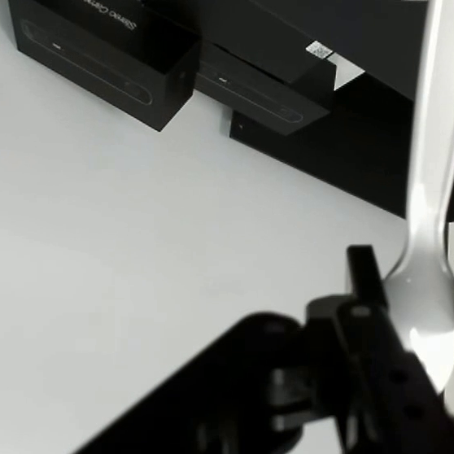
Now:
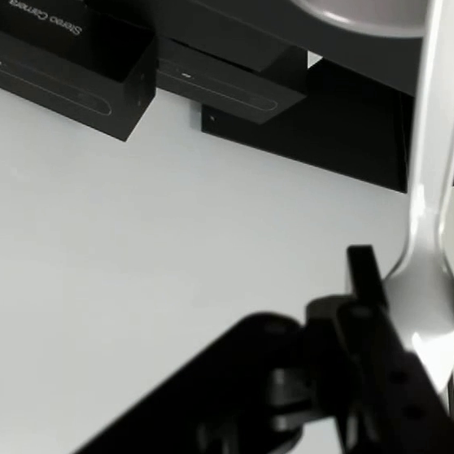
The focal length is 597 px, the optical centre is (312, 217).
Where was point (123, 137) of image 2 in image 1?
[158, 127]
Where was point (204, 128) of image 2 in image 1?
[232, 135]
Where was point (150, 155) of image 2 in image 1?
[180, 154]
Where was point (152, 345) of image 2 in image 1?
[158, 328]
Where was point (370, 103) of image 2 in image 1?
[390, 133]
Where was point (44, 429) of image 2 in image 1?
[48, 389]
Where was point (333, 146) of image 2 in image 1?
[350, 167]
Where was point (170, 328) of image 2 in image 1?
[177, 314]
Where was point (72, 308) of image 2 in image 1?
[90, 281]
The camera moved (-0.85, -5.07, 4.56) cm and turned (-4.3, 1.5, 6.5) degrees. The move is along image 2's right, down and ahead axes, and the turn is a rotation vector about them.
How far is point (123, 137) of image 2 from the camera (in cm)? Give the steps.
In image 1: (158, 127)
Lens distortion: small
Without the rotation = (158, 127) rotated by (4.3, -1.5, -6.5) degrees = (127, 99)
Shift in y = 99 − 137 = -38 px
Pixels from centre = 99 − 217 = -118 px
Depth = (focal length × move down − pixels from centre × move ahead) / shift = (597 × (-5.07) − (-118) × 4.56) / (-38) = (-3026.79 − (-538.08)) / (-38) = -2488.71 / (-38) = 65.5 cm
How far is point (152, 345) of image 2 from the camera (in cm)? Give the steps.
In image 1: (158, 328)
Lens distortion: small
Without the rotation = (158, 328) rotated by (4.3, -1.5, -6.5) degrees = (154, 300)
Shift in y = 300 − 345 = -45 px
Pixels from centre = 300 − 217 = 83 px
Depth = (focal length × move down − pixels from centre × move ahead) / shift = (597 × (-5.07) − 83 × 4.56) / (-45) = (-3026.79 − 378.48) / (-45) = -3405.27 / (-45) = 75.7 cm
